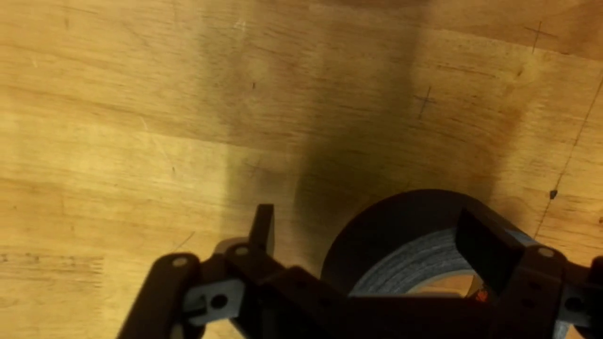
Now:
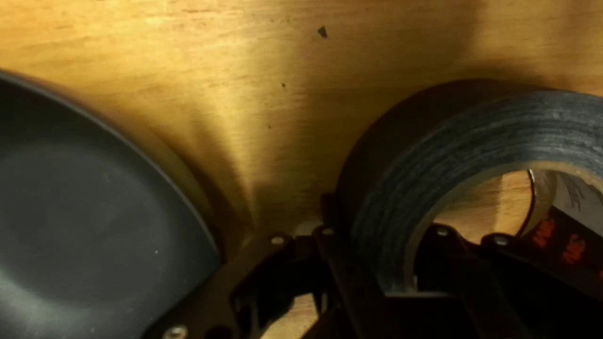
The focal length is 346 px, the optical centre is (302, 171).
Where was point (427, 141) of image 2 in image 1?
moved
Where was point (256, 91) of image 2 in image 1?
out of view
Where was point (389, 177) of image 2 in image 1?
moved
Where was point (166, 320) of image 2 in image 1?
on the gripper
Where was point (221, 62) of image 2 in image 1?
out of view
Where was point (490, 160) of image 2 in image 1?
moved
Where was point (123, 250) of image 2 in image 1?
out of view
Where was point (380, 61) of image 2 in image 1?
out of view
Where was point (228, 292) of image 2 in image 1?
on the gripper
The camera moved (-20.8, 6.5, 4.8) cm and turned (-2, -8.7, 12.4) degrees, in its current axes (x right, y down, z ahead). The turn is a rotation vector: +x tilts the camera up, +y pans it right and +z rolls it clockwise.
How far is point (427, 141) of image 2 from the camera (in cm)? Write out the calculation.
Match in image 1: it moved, so can't triangulate
Estimated depth ~ 11.1 cm
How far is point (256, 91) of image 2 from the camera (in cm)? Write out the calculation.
Match in image 1: out of view, so can't triangulate
Estimated depth ~ 15.2 cm
